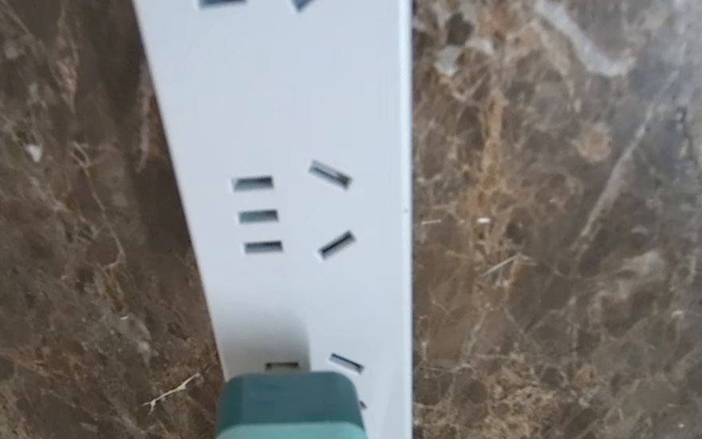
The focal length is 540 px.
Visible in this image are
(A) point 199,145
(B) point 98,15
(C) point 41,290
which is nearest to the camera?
(A) point 199,145

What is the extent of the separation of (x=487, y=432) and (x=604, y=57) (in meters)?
0.106

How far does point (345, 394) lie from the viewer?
93 millimetres

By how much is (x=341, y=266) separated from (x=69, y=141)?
0.075m

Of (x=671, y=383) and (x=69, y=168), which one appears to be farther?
(x=671, y=383)

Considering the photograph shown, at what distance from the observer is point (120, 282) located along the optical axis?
14.5 cm

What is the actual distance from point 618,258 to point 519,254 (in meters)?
0.024

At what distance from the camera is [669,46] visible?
0.118 meters

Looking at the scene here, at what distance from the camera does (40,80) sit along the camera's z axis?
12.0cm

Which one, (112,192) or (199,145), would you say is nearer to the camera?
(199,145)

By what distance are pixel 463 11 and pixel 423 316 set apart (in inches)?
2.87

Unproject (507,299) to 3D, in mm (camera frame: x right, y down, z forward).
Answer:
(41, 21, 146)

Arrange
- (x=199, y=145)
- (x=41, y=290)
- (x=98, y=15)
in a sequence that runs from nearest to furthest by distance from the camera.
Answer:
(x=199, y=145) < (x=98, y=15) < (x=41, y=290)

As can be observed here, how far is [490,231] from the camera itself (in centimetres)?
13.7

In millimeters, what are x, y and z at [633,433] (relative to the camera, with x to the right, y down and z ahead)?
(84, 61, 168)

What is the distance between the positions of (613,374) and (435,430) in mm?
53

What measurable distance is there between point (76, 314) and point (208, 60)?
99 mm

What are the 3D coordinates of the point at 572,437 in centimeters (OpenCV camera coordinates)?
(6.7, 6.4, 16.9)

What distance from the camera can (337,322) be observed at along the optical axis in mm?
111

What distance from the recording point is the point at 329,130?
0.093 meters

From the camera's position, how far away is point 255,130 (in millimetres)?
92

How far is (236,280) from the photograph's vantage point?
0.106m

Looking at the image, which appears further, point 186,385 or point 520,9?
point 186,385
